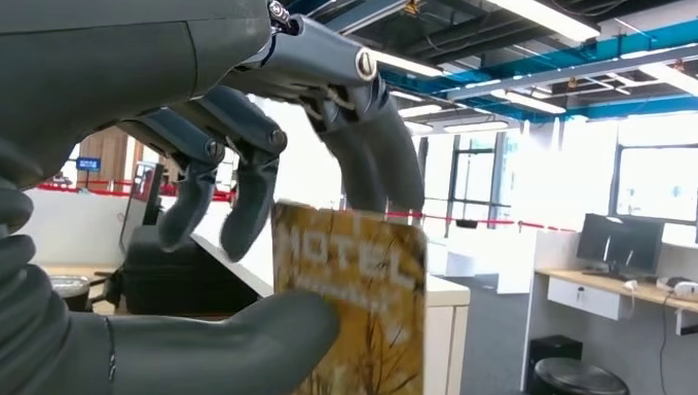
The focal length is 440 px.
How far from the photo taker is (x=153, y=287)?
626 millimetres

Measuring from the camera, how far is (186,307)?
2.097 ft

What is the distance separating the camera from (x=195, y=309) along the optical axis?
64.3cm

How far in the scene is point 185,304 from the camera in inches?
25.14
